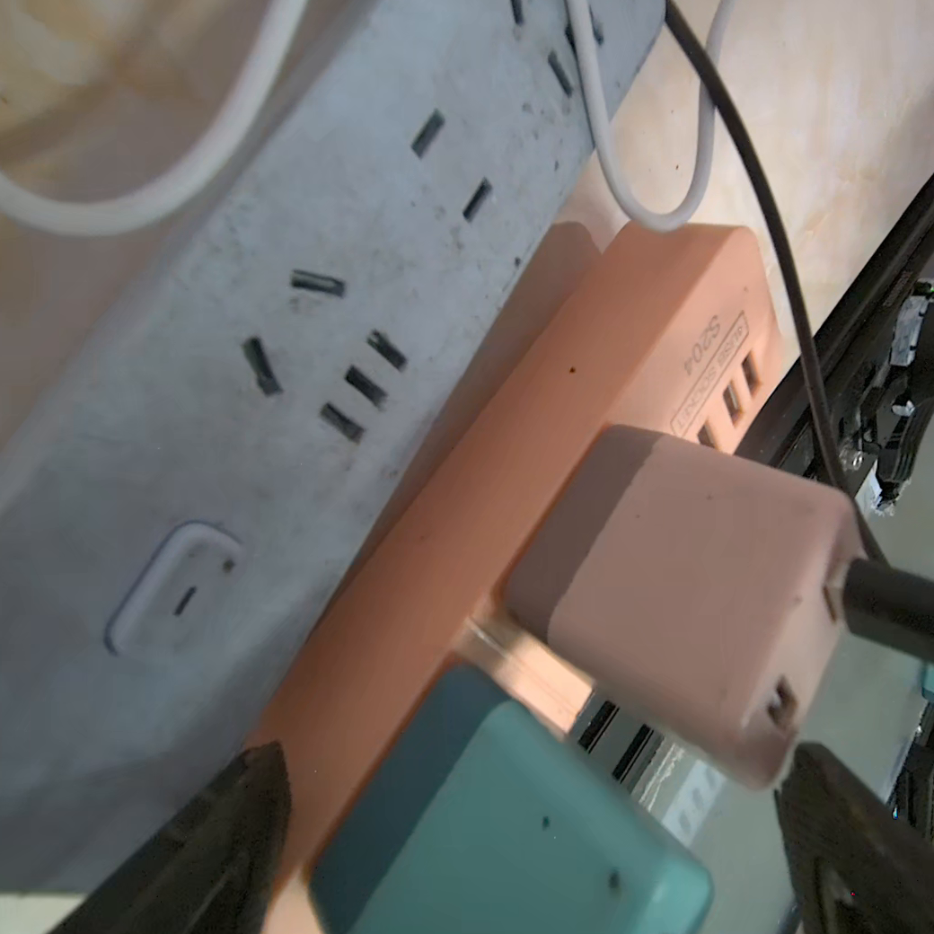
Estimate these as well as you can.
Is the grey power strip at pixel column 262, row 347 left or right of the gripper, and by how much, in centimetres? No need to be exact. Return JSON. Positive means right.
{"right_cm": -3}

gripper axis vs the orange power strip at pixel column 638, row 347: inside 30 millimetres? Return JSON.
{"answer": false}

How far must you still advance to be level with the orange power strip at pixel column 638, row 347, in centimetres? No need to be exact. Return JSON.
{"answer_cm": 6}

